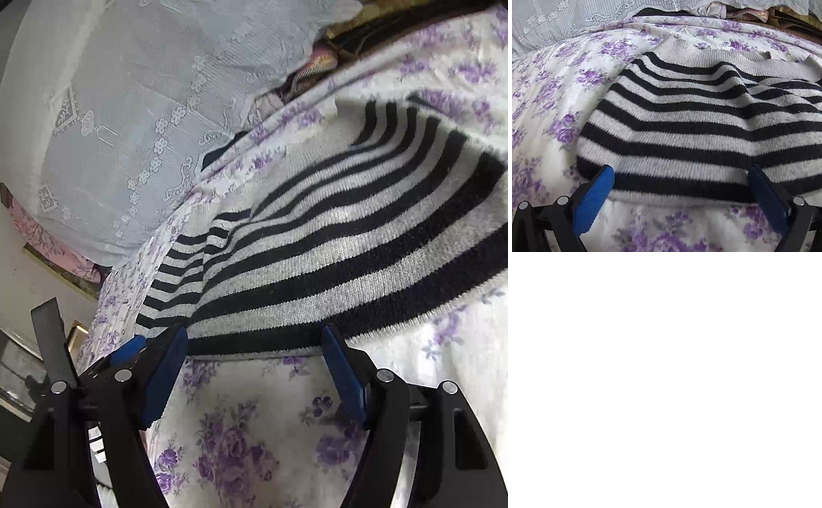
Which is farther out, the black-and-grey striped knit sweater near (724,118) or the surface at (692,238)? The black-and-grey striped knit sweater near (724,118).
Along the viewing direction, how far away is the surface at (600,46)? 29.2 cm.
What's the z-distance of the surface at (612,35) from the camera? 32.0 cm.
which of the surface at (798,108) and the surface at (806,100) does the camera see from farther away The surface at (806,100).
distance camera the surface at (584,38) 33.5 cm.
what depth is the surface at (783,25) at 36.1 cm.
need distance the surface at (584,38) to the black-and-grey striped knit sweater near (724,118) 39.2 cm.
